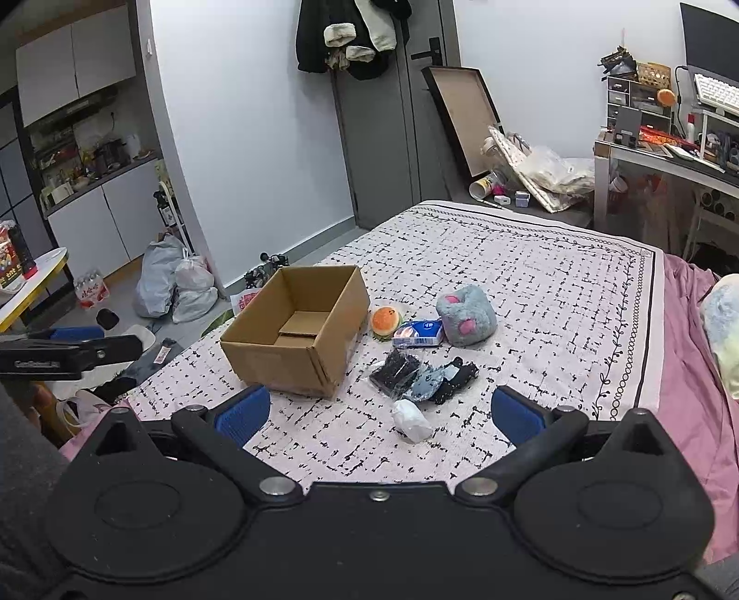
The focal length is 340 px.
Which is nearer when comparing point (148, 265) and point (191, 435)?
point (191, 435)

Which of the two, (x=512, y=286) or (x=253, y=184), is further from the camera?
(x=253, y=184)

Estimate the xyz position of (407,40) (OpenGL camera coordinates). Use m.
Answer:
(0.123, 1.183, -1.204)

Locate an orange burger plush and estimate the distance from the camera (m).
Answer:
(386, 320), 0.549 m

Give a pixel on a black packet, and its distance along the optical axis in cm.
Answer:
(395,373), 45.3 cm

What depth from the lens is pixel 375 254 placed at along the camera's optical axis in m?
0.774

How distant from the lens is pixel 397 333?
51.7 centimetres

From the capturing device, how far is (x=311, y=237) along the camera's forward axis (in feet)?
6.141

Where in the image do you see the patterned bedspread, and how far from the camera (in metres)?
(530, 276), 0.614 metres

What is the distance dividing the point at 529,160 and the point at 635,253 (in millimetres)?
491

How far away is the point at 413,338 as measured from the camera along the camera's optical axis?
498 mm

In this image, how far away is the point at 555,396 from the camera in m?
0.378

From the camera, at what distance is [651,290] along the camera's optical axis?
52.3 centimetres

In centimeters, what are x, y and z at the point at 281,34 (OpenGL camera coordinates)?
(-48.1, 132.5, -125.4)

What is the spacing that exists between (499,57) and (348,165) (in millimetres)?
1097

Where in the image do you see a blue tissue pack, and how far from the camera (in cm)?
(418, 333), 50.3 cm

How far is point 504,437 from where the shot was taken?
0.355 meters

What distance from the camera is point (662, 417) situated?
12.50 inches

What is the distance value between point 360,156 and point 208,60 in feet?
3.247

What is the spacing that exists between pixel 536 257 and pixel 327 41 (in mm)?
1232

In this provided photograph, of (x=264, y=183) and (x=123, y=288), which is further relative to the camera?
(x=123, y=288)

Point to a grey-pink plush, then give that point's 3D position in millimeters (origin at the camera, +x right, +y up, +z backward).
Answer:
(465,315), at (113, -13, -444)

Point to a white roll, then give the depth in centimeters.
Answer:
(412, 420), 36.8 centimeters
